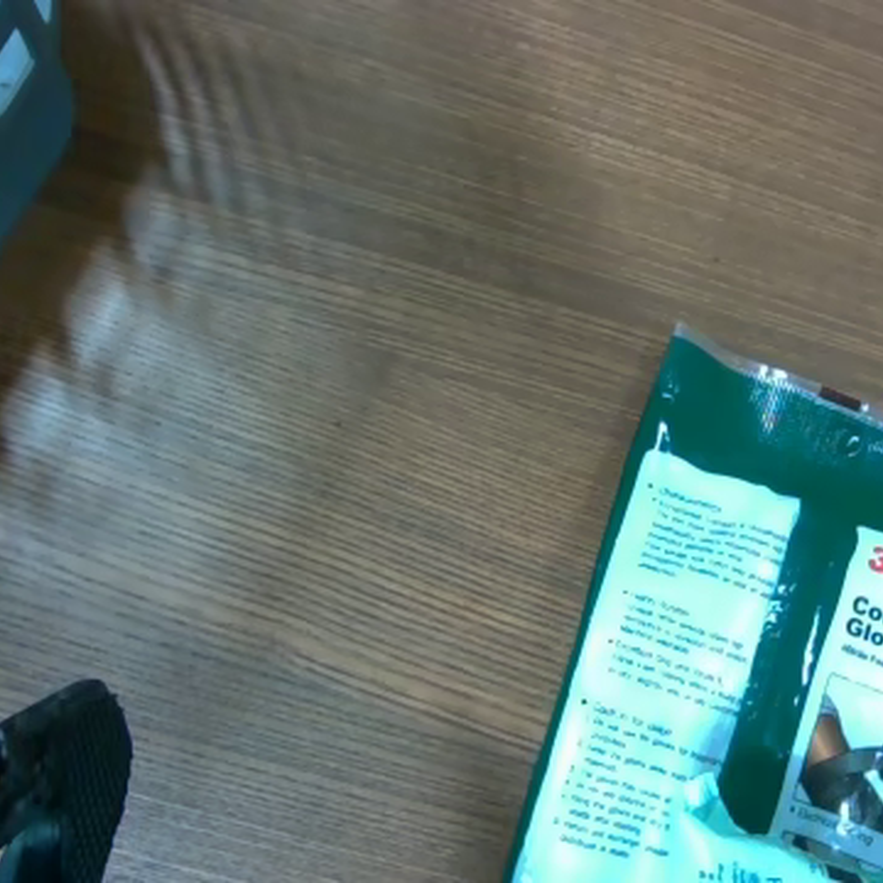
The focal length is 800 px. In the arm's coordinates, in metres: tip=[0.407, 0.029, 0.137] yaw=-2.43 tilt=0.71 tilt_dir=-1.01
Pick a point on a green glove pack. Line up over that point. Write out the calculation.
Green glove pack: at (800, 621)
Where the gripper would land: (477, 673)
Offset right in the image ~ 0.095 m
Offset up in the image ~ 0.017 m
Image right, in the arm's axes = (cos(yaw), sin(yaw)) = (cos(-2.43), sin(-2.43)) = (-0.757, -0.653)
Image up, in the arm's axes = (-sin(yaw), cos(yaw)) = (0.653, -0.757)
Move = offset right * image right + offset up * image up = 0.095 * (-0.757, -0.653) + 0.017 * (0.653, -0.757) = (-0.061, -0.075) m
Goal = tip + move = (0.407, 0.029) + (-0.061, -0.075) = (0.346, -0.046) m
Length of the move = sqrt((-0.061)**2 + (-0.075)**2) = 0.097 m
Lined up before moving (within 0.02 m)? 0.097 >= 0.02, so no
